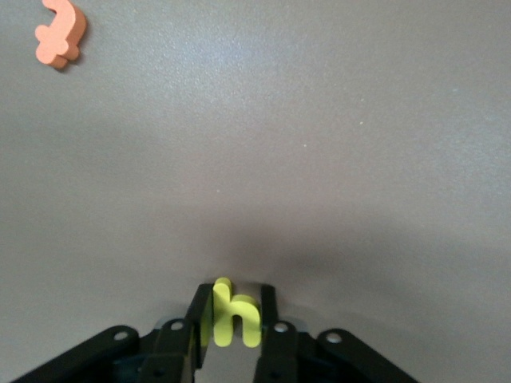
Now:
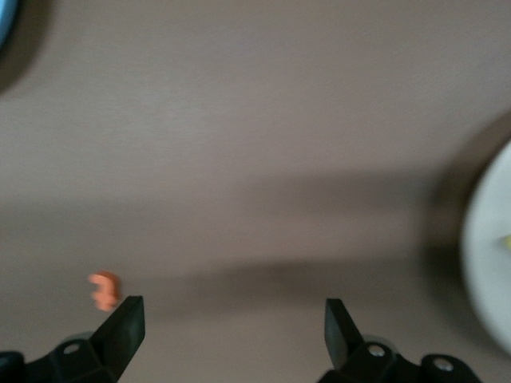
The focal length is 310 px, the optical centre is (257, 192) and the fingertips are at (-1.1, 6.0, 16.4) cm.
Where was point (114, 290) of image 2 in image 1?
[79, 36]
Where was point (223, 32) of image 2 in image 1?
out of view
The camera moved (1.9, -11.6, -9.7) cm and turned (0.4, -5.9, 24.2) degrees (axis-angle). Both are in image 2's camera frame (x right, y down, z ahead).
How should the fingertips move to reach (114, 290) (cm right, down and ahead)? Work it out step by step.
Match in image 1: (79, 36)
Lens distortion: small
Corrected for the turn = (79, 36) rotated by (-0.4, 5.9, -24.2) degrees = (75, 123)
Parallax in y = 123 - 290 = -167 px
Pixels from centre = 123 - 192 = -69 px
Depth = (focal length * move down - pixels from centre * move ahead) / parallax = (310 * (-11.6) - (-69) * (-9.7)) / (-167) = (-3596 - 669.3) / (-167) = -4265.3 / (-167) = 25.5 cm
Right of the camera = (x - centre x) * depth / focal length = (114 - 257) * 25.5 / 310 = -11.8 cm
Down from the camera = (y - centre y) * depth / focal length = (290 - 192) * 25.5 / 310 = 8.1 cm
Offset = (right, down, depth) - fingertips = (-11.8, 8.1, 25.5) - (-1.1, 6.0, 16.4) = (-10.7, 2.1, 9.1) cm
Is that point where the fingertips would close? no
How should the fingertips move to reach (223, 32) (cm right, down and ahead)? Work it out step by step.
Match in image 1: out of view, so can't triangulate
Depth ~ 21.7 cm
Right of the camera = (x - centre x) * depth / focal length = (223 - 257) * 21.7 / 310 = -2.4 cm
Down from the camera = (y - centre y) * depth / focal length = (32 - 192) * 21.7 / 310 = -11.2 cm
Offset = (right, down, depth) - fingertips = (-2.4, -11.2, 21.7) - (-1.1, 6.0, 16.4) = (-1.3, -17.2, 5.3) cm
Is that point where the fingertips would close? no
